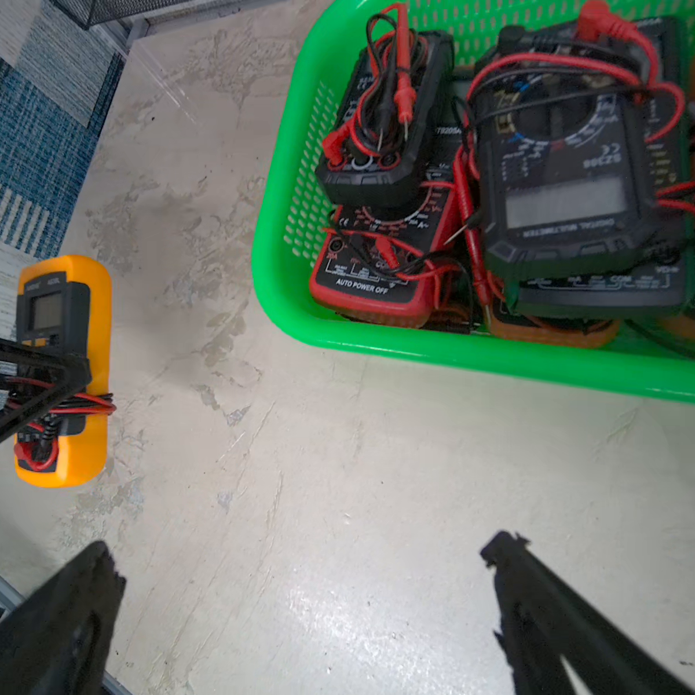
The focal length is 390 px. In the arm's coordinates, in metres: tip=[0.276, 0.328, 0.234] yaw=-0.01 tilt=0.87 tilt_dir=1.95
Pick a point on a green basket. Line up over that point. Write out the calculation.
Green basket: at (536, 360)
Where the gripper would land: (426, 514)
Offset right in the image ~ 0.072 m
Offset up in the image ~ 0.074 m
Image right, in the arm's axes = (cos(yaw), sin(yaw)) = (cos(-0.01), sin(-0.01)) = (1.000, -0.010)
Image up, in the arm's axes = (-sin(yaw), cos(yaw)) = (0.010, 1.000)
Move = offset right * image right + offset up * image up = 0.072 * (1.000, -0.010) + 0.074 * (0.010, 1.000) = (0.073, 0.073) m
Target = tip + move = (0.276, 0.328) + (0.073, 0.073) = (0.349, 0.401) m
Distance to move = sqrt(0.073**2 + 0.073**2) = 0.103 m
Lined up to begin with (within 0.02 m)? 0.103 >= 0.02, so no
